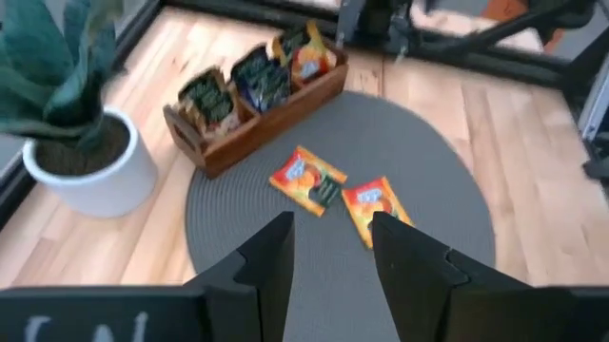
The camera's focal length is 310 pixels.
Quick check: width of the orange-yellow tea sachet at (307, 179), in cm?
7.4 centimetres

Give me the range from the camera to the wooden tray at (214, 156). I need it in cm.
33.9 centimetres

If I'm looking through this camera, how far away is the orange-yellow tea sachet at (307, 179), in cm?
37.8 centimetres

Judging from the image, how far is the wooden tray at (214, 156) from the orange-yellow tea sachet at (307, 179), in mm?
113 millimetres

